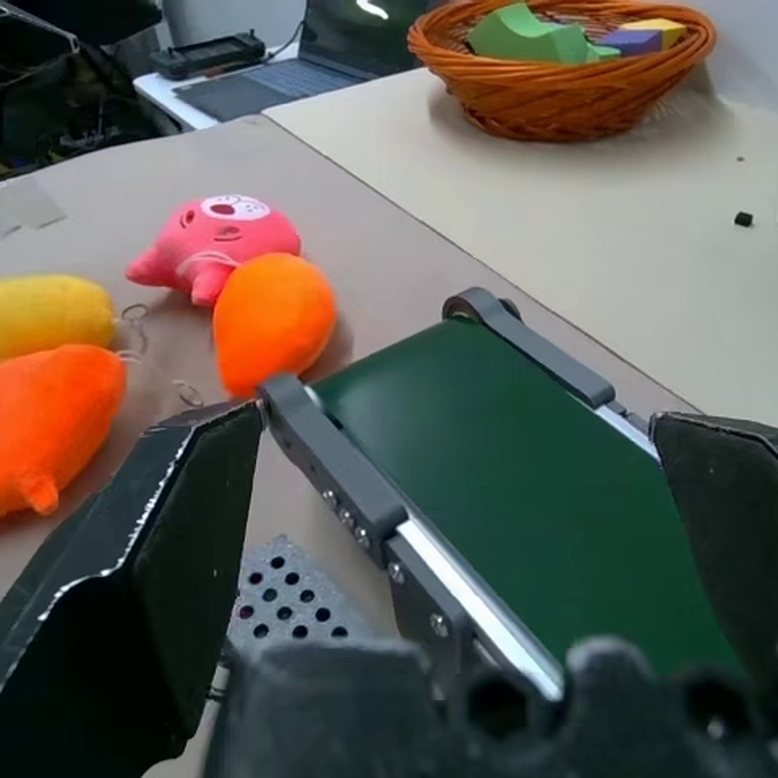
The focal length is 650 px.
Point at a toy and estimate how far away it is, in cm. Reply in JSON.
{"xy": [214, 234], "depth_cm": 39.3}
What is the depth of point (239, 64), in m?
1.206
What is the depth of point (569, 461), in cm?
23.3
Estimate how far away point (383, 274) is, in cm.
43.4
